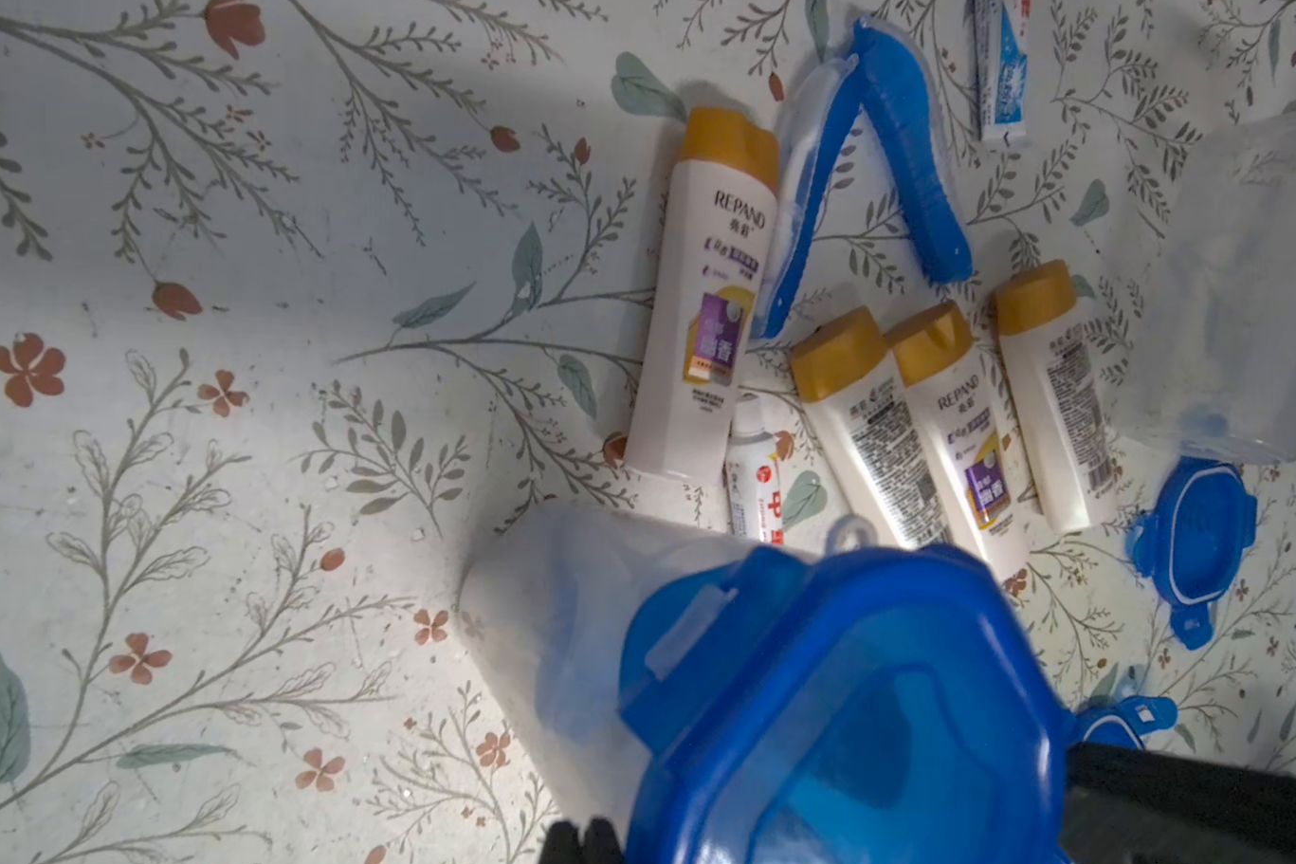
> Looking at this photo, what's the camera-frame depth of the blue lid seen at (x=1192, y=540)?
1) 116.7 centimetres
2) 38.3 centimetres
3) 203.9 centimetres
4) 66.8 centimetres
2)
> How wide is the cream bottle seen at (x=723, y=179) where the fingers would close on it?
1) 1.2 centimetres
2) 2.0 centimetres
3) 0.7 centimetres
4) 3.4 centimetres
4)
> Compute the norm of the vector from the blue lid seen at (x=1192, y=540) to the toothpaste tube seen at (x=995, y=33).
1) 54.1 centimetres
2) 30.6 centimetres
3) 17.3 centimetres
2)
